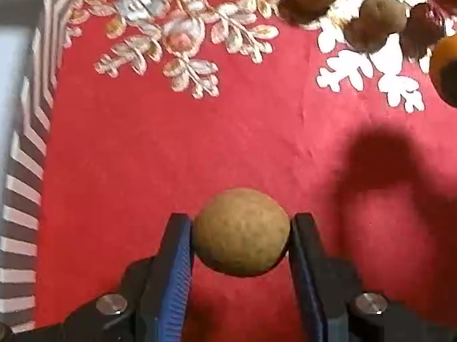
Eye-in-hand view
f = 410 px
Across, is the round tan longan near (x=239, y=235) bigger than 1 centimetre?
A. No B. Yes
B
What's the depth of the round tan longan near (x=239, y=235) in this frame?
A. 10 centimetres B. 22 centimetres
A
